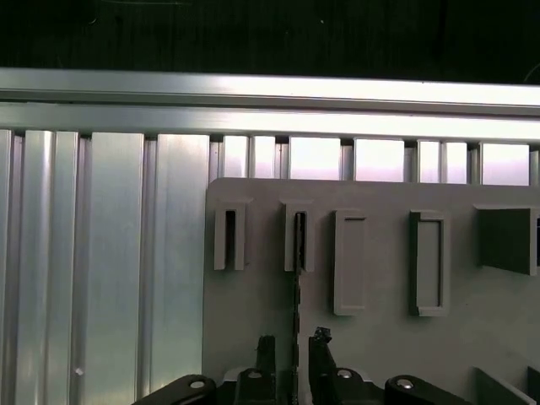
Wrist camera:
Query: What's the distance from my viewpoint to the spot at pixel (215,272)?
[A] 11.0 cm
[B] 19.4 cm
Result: B
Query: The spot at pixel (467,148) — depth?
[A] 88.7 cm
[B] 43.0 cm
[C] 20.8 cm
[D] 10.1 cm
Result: C
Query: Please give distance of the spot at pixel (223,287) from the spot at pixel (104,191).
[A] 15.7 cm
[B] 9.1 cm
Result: B
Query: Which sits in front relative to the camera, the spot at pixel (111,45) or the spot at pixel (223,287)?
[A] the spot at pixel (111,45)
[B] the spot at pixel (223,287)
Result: B
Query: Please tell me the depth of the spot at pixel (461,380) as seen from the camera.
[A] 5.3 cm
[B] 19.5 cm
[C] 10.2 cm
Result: B
